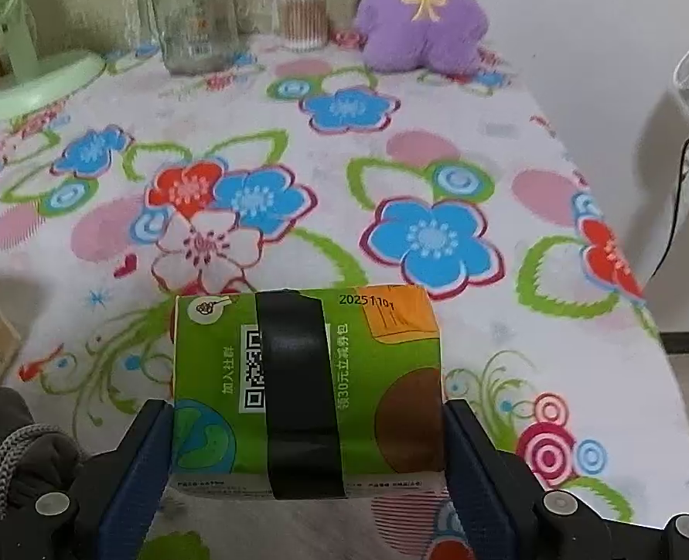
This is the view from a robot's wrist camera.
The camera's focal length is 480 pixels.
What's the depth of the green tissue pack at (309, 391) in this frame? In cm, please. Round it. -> 11 cm
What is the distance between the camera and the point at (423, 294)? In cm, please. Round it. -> 13 cm
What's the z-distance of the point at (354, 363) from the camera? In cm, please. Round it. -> 12 cm
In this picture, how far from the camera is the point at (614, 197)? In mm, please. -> 708 mm
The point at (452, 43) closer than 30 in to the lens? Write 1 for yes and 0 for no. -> 1
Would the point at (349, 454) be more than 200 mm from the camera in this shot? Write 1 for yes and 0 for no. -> 0
